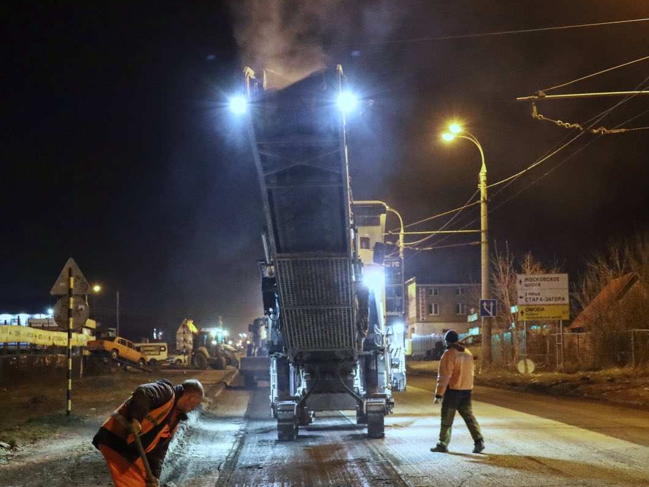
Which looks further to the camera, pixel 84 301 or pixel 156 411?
pixel 84 301

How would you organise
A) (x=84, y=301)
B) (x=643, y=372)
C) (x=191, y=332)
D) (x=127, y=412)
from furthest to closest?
(x=191, y=332) → (x=643, y=372) → (x=84, y=301) → (x=127, y=412)

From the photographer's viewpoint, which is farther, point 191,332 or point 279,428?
point 191,332

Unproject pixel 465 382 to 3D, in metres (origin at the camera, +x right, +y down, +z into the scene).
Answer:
(2.06, 2.04, 12.28)

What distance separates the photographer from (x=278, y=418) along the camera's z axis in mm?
13947

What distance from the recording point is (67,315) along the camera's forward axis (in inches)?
618

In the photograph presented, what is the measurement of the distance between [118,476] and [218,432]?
377 inches

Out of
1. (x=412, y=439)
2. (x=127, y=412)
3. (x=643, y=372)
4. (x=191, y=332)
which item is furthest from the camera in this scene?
(x=191, y=332)

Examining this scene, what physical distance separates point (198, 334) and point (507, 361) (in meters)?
19.0

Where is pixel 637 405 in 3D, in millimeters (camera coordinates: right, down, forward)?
(7942, 4127, 21343)

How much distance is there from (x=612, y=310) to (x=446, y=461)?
929 inches

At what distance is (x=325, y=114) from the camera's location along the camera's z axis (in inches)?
436

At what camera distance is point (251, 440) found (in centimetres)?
1448

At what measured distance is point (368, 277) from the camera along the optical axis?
49.5 ft

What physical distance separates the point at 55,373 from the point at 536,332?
22.0 m

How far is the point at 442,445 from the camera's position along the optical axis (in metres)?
12.0

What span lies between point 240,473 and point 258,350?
24764 mm

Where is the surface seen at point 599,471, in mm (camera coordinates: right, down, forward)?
(3243, 2692, 9881)

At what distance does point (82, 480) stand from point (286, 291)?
4673mm

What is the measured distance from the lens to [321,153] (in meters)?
11.4

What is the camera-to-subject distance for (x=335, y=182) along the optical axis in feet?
38.7

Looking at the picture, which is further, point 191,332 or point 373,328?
point 191,332

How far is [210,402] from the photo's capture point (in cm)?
2385
